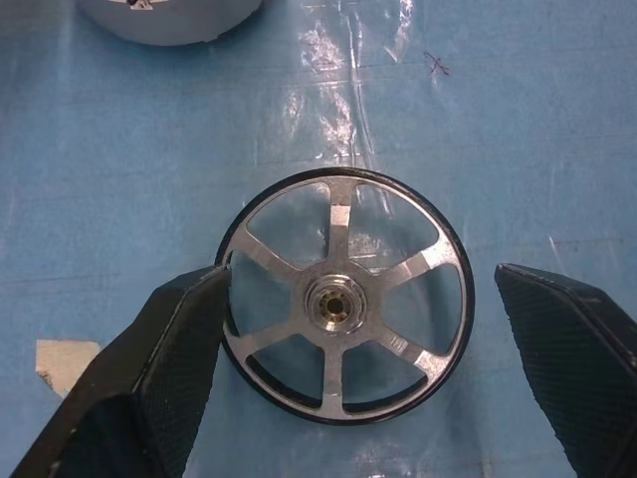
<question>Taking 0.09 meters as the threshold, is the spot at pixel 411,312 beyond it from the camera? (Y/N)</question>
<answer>Y</answer>
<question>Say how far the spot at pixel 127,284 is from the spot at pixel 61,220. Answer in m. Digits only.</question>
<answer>0.038</answer>
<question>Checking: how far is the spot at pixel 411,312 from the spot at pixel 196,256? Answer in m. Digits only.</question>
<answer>0.083</answer>
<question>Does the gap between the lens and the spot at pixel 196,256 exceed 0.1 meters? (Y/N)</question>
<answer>Y</answer>
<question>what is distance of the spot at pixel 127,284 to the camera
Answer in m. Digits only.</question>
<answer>0.149</answer>
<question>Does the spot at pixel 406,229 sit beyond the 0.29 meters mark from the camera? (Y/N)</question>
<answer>N</answer>
